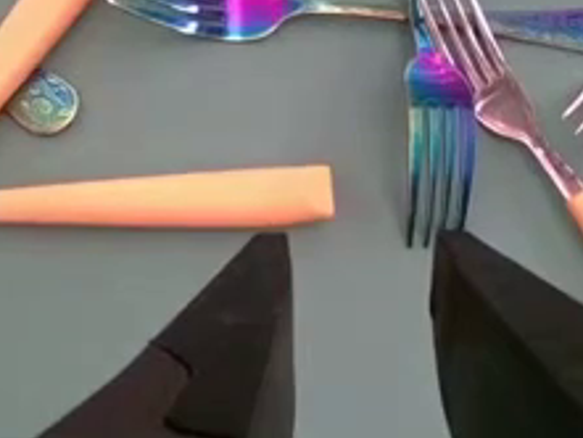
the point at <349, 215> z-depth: 12 in.
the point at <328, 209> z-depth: 11 in.
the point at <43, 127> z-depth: 11 in.
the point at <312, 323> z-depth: 11 in.
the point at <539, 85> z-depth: 13 in.
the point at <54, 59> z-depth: 11 in.
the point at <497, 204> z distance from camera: 12 in.
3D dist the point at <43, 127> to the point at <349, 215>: 4 in.
